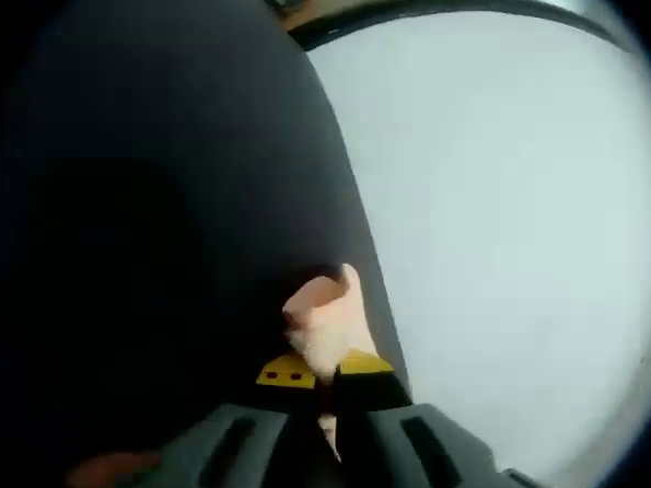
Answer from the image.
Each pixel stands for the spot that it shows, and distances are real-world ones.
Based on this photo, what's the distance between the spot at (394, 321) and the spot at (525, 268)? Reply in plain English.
The vector from the spot at (394, 321) to the spot at (525, 268) has a length of 13.8 inches.
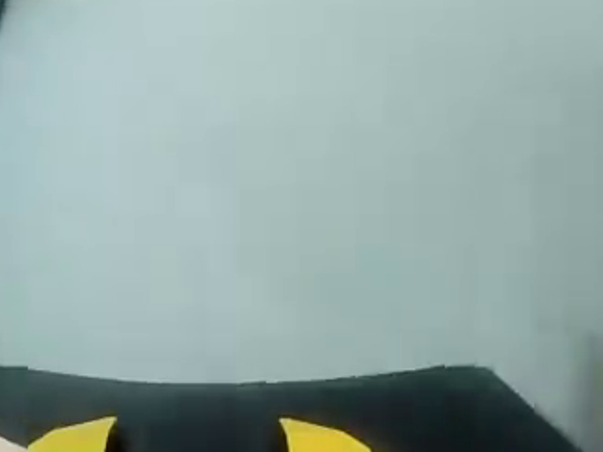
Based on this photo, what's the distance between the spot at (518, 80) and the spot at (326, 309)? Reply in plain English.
The vector from the spot at (518, 80) to the spot at (326, 309) has a length of 20.3 inches.
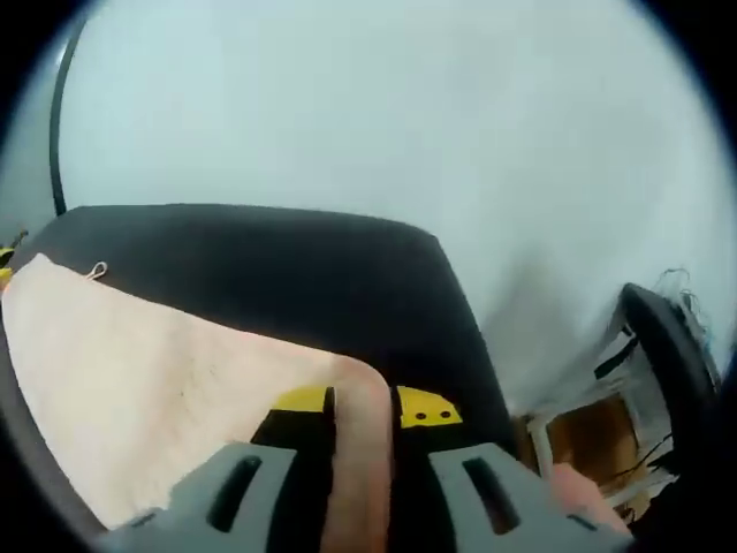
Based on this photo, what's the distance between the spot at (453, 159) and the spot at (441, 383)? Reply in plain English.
The vector from the spot at (453, 159) to the spot at (441, 383) has a length of 11.4 inches.
